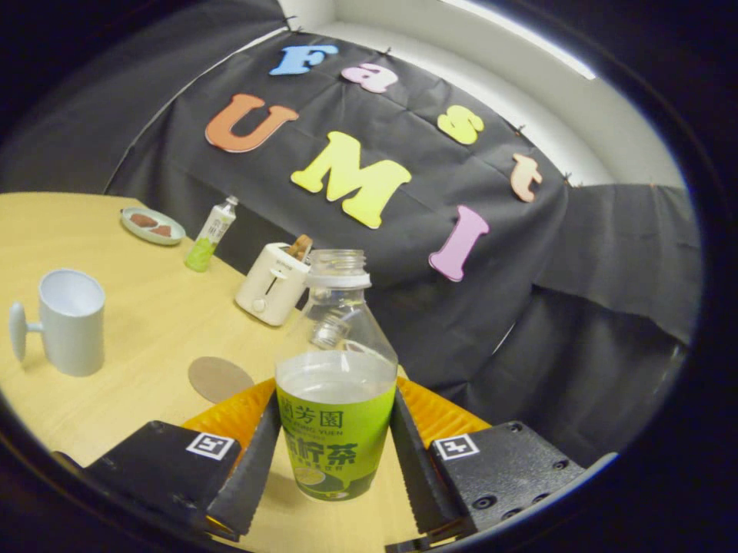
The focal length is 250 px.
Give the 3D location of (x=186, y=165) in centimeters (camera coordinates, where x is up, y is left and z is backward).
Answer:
(45.8, 61.7, -59.8)

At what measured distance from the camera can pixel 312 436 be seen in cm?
9.1

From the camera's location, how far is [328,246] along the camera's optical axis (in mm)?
774

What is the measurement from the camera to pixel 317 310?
4.33 inches

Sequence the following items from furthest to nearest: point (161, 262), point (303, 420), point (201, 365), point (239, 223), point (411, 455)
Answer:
point (239, 223)
point (161, 262)
point (201, 365)
point (303, 420)
point (411, 455)

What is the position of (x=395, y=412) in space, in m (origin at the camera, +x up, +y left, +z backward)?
(-0.078, -0.016, -0.106)

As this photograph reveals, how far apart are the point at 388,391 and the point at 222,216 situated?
55.2 centimetres

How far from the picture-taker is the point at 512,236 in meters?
0.899

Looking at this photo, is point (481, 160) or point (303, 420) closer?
point (303, 420)

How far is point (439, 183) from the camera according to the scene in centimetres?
83.3

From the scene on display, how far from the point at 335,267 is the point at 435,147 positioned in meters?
0.939

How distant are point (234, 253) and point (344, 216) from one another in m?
0.380

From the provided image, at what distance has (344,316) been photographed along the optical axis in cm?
10.8

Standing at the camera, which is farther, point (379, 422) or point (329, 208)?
point (329, 208)

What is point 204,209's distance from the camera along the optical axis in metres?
0.654

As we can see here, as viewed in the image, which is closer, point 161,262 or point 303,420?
point 303,420

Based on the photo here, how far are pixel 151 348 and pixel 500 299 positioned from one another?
1.072m

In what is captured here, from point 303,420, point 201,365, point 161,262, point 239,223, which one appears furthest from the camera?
point 239,223

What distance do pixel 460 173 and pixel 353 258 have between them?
0.937m

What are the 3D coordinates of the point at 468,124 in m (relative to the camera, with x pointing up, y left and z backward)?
(0.760, -0.466, -0.818)

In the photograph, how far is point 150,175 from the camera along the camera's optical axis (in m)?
0.556

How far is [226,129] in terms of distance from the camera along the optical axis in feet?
2.010

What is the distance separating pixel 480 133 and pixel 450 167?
0.316 metres
